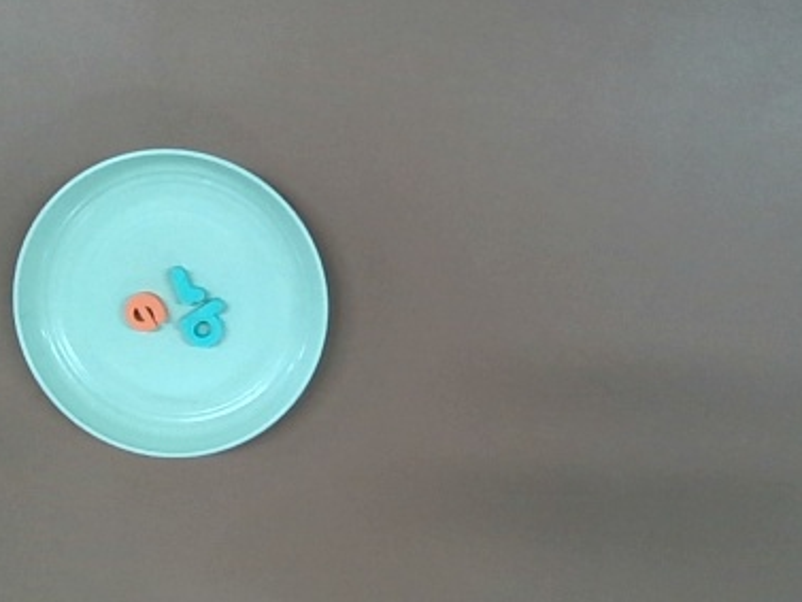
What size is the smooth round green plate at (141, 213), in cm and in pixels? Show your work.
True span ≈ 19.8 cm
Edges: (13, 303), (326, 303)
Span in the image = 326 - 13 = 313 px
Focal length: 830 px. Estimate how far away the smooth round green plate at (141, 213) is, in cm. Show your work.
Depth = focal length · true span / span in the image = 830 · 19.8 / 313 = 52.5 cm
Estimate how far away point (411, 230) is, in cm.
53.0
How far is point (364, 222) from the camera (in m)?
0.529
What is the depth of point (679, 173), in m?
0.519
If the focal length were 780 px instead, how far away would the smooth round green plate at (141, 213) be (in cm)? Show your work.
Depth = focal length · true span / span in the image = 780 · 19.8 / 313 = 49.3 cm
